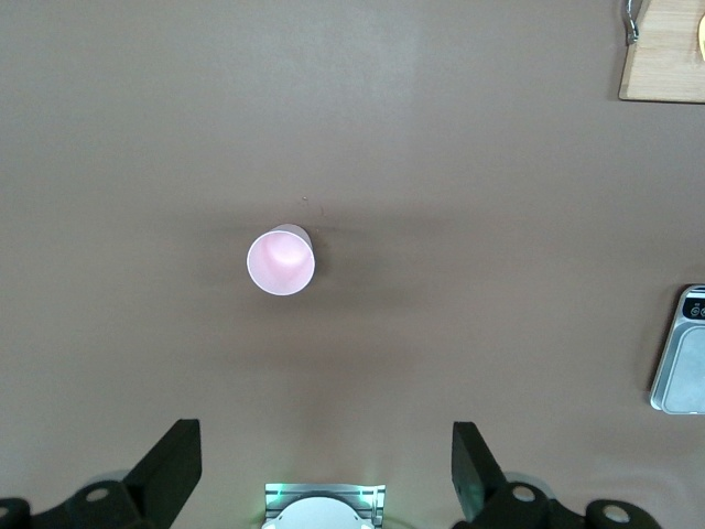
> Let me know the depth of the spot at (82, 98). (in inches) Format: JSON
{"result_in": 19.3}
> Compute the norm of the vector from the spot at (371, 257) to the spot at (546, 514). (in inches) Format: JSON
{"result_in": 18.7}
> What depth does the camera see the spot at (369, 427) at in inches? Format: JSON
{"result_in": 25.8}
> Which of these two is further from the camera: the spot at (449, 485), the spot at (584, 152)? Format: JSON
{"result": "spot at (449, 485)"}
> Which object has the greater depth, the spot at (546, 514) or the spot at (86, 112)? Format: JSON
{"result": "spot at (86, 112)"}
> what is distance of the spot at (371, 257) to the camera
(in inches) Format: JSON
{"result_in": 22.3}
